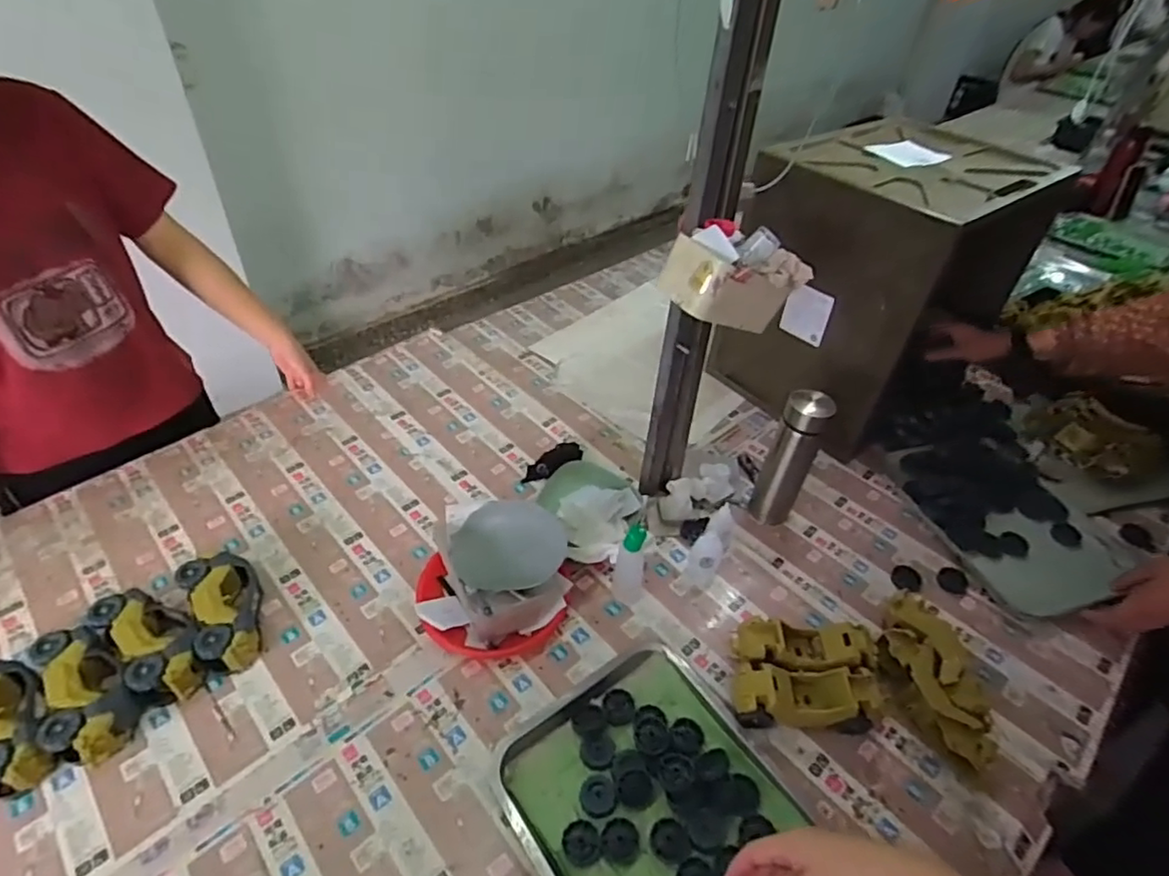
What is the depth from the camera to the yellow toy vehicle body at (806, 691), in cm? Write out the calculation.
Opposite edges: (730, 693), (883, 701)
Actual span across the line of sight ≈ 17.9 cm
Apparent span = √((883 - 730)² + (701 - 693)²) = 153 px
Focal length ≈ 620 px
Depth = focal length × actual span / apparent span = 620 × 17.9 / 153 = 72.5 cm
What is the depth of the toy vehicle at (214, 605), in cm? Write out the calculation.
Opposite edges: (221, 552), (220, 673)
Actual span across the line of sight ≈ 15.4 cm
Apparent span = √((221 - 220)² + (673 - 552)²) = 121 px
Depth = focal length × actual span / apparent span = 620 × 15.4 / 121 = 78.9 cm
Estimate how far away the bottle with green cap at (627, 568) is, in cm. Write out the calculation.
Opposite edges: (637, 522), (627, 605)
Actual span across the line of sight ≈ 10.9 cm
Apparent span = √((637 - 627)² + (605 - 522)²) = 84 px
Depth = focal length × actual span / apparent span = 620 × 10.9 / 84 = 80.5 cm
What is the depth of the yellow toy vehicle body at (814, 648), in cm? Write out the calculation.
Opposite edges: (733, 641), (877, 650)
Actual span across the line of sight ≈ 17.9 cm
Apparent span = √((877 - 733)² + (650 - 641)²) = 144 px
Depth = focal length × actual span / apparent span = 620 × 17.9 / 144 = 77.1 cm
